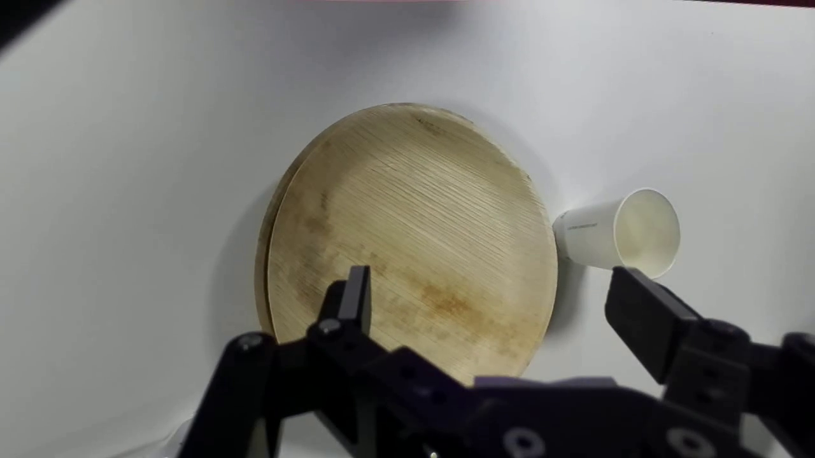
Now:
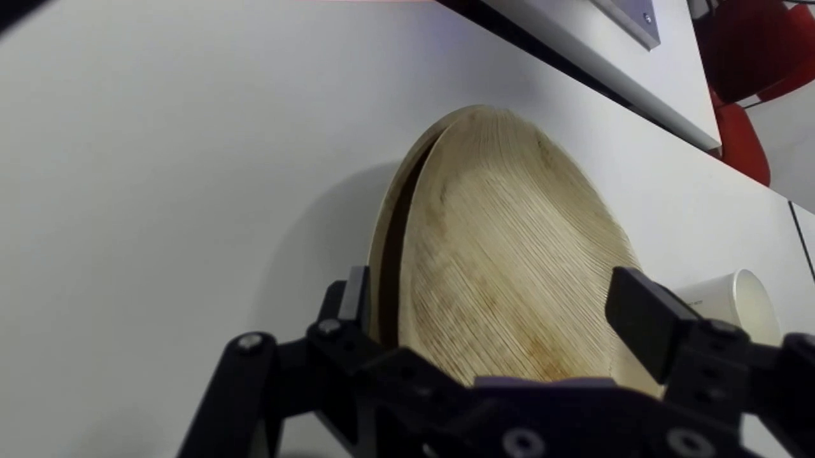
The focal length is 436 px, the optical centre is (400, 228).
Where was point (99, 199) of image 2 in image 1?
[90, 268]
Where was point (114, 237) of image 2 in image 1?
[107, 288]
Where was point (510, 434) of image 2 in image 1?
on the gripper
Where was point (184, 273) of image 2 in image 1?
[156, 297]
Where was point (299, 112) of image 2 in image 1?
[208, 153]
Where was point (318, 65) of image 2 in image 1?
[215, 103]
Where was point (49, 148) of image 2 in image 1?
[50, 245]
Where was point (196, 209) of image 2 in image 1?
[151, 255]
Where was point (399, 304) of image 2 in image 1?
[274, 312]
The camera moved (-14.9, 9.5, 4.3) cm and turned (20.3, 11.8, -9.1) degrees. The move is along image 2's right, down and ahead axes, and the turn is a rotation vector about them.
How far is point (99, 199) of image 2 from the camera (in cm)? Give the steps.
Same point in image 1: (90, 268)
Lens distortion: small
Without the rotation = (90, 268) rotated by (-20.3, -11.8, 9.1) degrees = (-129, 386)
Disparity in x = -129 − 99 = -228 px
Pixels from centre = -129 − 400 = -529 px
Depth = (focal length × move right − pixels from centre × move ahead) / disparity = (436 × (-14.9) − (-529) × 4.3) / (-228) = (-6496.4 − (-2274.7)) / (-228) = -4221.7 / (-228) = 18.5 cm
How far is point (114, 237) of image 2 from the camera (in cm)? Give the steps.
Same point in image 1: (107, 288)
Lens distortion: small
Without the rotation = (107, 288) rotated by (-20.3, -11.8, 9.1) degrees = (-117, 417)
Disparity in x = -117 − 114 = -231 px
Pixels from centre = -117 − 400 = -517 px
Depth = (focal length × move right − pixels from centre × move ahead) / disparity = (436 × (-14.9) − (-517) × 4.3) / (-231) = (-6496.4 − (-2223.1)) / (-231) = -4273.3 / (-231) = 18.5 cm
